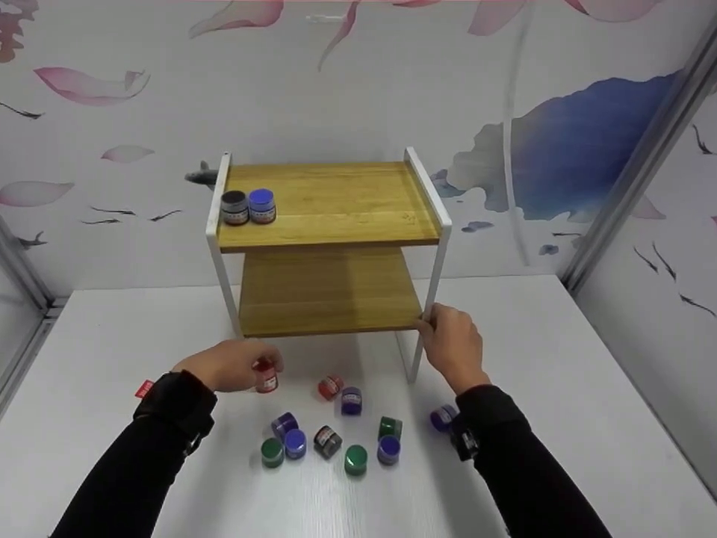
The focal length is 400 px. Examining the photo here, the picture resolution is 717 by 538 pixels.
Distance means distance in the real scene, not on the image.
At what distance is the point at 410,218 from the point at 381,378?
1.122ft

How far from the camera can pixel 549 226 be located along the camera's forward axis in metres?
0.88

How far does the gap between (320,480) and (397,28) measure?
0.67 metres

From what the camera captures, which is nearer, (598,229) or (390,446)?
(390,446)

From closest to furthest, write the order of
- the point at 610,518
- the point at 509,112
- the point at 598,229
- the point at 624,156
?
1. the point at 610,518
2. the point at 509,112
3. the point at 624,156
4. the point at 598,229

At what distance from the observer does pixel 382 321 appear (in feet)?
2.05

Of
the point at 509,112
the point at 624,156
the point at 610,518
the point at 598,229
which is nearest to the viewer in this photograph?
the point at 610,518

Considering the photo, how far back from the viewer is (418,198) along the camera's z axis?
1.862 ft

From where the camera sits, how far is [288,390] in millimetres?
697

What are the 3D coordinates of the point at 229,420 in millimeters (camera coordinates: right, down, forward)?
(-217, 254, 651)

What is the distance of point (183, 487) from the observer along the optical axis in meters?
0.56

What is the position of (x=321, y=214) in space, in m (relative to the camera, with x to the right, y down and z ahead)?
(-0.050, -0.072, 0.524)

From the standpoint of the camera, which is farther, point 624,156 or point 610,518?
point 624,156

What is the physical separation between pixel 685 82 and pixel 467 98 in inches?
13.50

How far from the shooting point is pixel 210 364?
43.1 centimetres

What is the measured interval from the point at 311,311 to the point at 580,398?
490 millimetres

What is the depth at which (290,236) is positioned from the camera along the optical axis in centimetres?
48.7

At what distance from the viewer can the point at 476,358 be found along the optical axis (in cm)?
52.9

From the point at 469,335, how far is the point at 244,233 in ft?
1.07

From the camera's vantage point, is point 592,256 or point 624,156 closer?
point 624,156

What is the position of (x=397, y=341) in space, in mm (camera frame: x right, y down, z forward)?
(76, 145, 802)

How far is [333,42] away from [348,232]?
294 millimetres

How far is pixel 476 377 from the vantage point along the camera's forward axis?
0.49 metres
